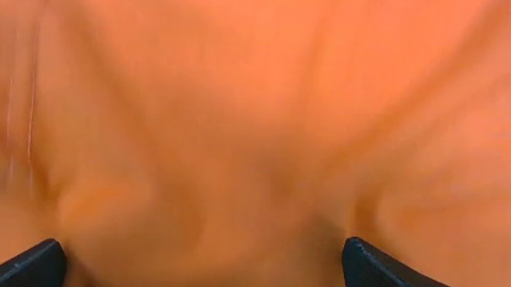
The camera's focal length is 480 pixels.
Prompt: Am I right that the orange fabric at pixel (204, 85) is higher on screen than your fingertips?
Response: Yes

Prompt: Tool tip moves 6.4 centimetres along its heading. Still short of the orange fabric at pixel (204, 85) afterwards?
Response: No

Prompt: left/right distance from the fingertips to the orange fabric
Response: Right 0.2 centimetres

